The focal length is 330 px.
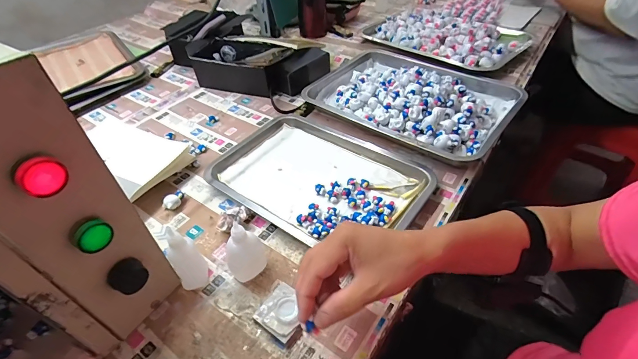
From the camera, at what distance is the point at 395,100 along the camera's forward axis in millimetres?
570

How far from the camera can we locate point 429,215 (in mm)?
461

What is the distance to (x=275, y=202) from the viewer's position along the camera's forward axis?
49.1 centimetres

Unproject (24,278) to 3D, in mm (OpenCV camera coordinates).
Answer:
(-225, 76, 255)

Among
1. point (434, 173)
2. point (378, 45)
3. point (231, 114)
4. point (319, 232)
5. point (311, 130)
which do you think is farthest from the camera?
point (378, 45)

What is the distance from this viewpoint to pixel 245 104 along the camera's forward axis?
708 mm

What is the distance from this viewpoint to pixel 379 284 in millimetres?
274

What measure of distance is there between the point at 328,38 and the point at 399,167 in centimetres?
48.1

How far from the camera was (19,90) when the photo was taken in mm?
212

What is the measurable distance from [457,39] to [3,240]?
2.597 feet

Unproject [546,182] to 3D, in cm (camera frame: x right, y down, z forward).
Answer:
(95.3, 1.1, 139.5)

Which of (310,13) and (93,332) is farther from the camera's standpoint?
(310,13)

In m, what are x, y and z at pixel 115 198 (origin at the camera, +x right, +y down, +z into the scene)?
(-0.179, 0.017, 0.293)

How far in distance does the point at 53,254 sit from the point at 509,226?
1.374 feet

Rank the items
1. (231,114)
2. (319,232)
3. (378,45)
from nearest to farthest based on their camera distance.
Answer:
1. (319,232)
2. (231,114)
3. (378,45)

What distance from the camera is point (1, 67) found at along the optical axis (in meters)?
0.202

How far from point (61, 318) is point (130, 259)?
0.225ft

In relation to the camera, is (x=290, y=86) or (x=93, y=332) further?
(x=290, y=86)

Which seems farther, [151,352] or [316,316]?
[151,352]

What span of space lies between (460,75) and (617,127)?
27.48 inches

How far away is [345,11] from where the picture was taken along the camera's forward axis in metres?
0.886

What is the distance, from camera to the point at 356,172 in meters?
0.523

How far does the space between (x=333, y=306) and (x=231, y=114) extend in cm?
51.4
